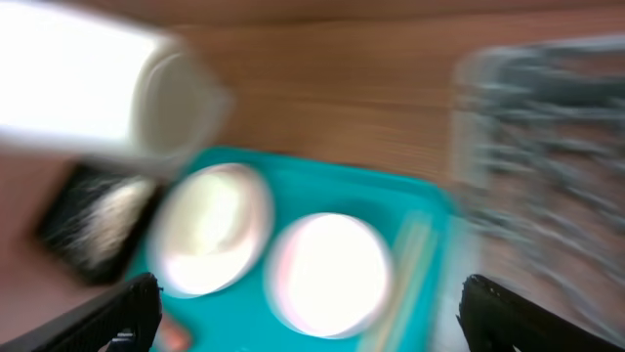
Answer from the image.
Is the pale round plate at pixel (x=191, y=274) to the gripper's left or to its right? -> left
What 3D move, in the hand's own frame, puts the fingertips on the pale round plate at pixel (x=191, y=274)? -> left: 6.4 in, down: 9.2 in and forward: 10.4 in
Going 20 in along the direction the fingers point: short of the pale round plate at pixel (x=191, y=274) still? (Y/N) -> N
